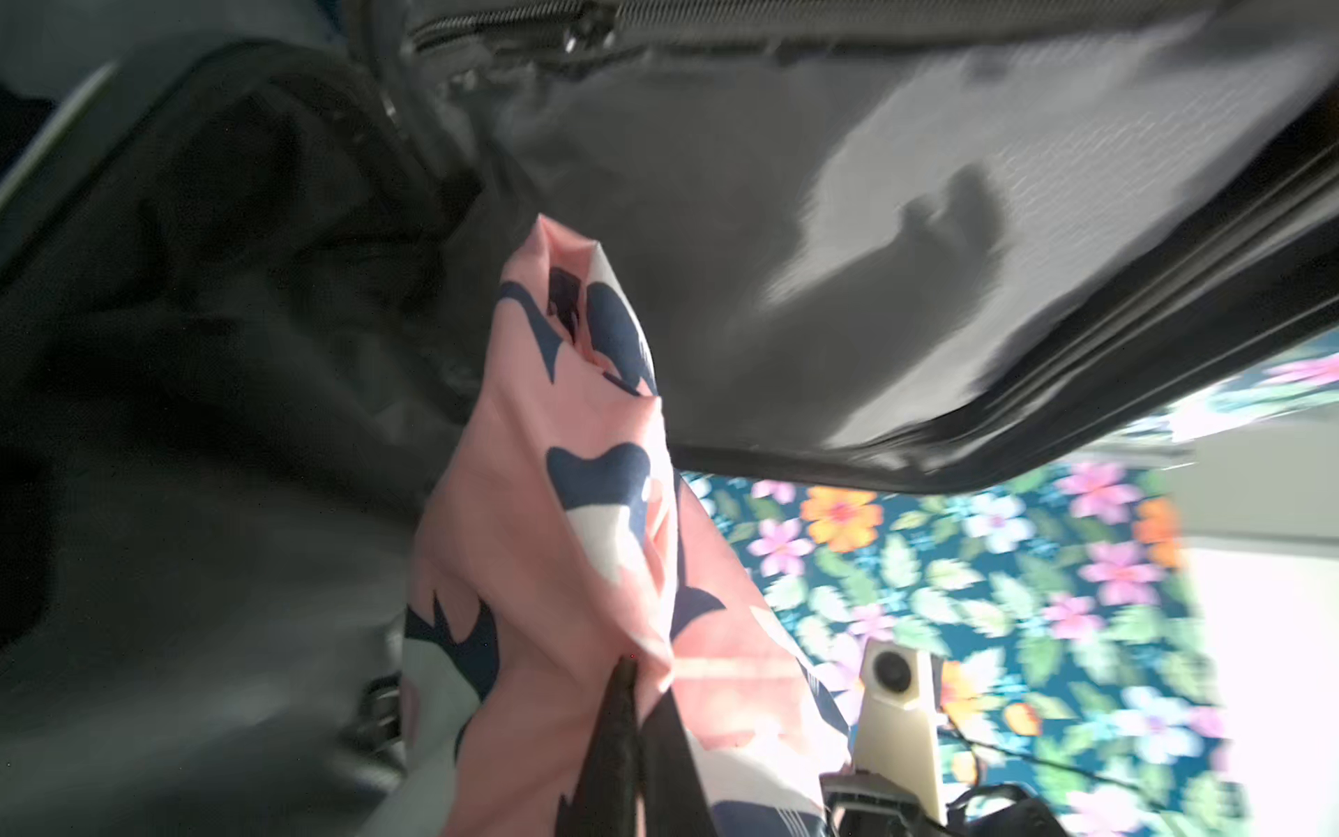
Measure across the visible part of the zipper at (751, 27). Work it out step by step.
Real size ~ 21.7 cm
Opposite edges: (416, 27), (1128, 27)
Size in pixels = 1128 - 416 = 712 px
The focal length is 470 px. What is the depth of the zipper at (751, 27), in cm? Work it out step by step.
Distance = focal length * real size / size in pixels = 470 * 21.7 / 712 = 14.3 cm
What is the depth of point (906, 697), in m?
0.261
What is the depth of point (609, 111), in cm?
17.4
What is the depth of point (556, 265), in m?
0.132
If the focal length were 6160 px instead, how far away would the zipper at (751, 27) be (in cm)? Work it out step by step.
Distance = focal length * real size / size in pixels = 6160 * 21.7 / 712 = 187.7 cm
